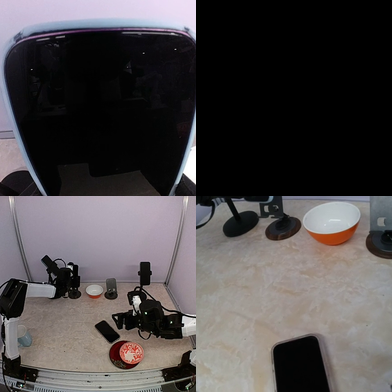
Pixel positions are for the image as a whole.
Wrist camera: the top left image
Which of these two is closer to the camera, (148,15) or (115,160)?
(115,160)

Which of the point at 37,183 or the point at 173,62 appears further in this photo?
the point at 37,183

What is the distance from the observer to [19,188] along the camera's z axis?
0.723 ft

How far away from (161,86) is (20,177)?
0.290m

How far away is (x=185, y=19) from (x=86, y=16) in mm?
161

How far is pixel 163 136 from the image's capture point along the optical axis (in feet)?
0.185

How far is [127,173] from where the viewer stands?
0.215 feet

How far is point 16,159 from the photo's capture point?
288 mm

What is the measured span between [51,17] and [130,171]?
224mm

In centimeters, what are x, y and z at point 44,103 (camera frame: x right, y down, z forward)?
(-1.8, 0.2, 5.3)

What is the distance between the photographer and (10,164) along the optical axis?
0.279 m

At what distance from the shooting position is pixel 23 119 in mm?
56

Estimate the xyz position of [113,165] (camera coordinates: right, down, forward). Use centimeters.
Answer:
(0.6, 2.9, 6.4)

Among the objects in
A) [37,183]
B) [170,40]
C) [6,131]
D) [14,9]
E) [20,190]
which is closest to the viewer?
[170,40]

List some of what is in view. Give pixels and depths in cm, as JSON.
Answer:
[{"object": "phone", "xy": [103, 114], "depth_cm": 5.4}]

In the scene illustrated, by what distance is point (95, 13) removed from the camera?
209 millimetres

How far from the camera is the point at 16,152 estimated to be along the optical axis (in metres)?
0.301

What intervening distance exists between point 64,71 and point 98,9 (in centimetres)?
19.7
